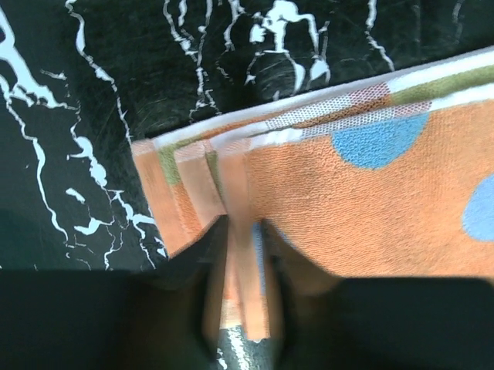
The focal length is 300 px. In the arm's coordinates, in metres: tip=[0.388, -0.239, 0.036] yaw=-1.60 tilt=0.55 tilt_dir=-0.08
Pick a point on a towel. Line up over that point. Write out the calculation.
Towel: pixel (369, 171)
Spot straight below the gripper: (244, 222)
Offset right in the picture ≈ 0.060 m
Offset up in the picture ≈ 0.028 m
Picture right, in the arm's axes = (cos(yaw), sin(yaw)) = (cos(-1.60), sin(-1.60)) = (-0.029, -1.000)
Picture up, in the arm's axes = (-sin(yaw), cos(yaw)) = (1.000, -0.029)
Move = offset right × picture right + offset up × picture up = 0.060 × (-0.029, -1.000) + 0.028 × (1.000, -0.029) = (0.026, -0.061) m
New position = tip + move = (0.388, -0.239) + (0.026, -0.061) = (0.414, -0.300) m
Length of the move = √(0.026² + (-0.061)²) = 0.066 m
Lined up already (within 0.02 m)? 0.066 ≥ 0.02, so no
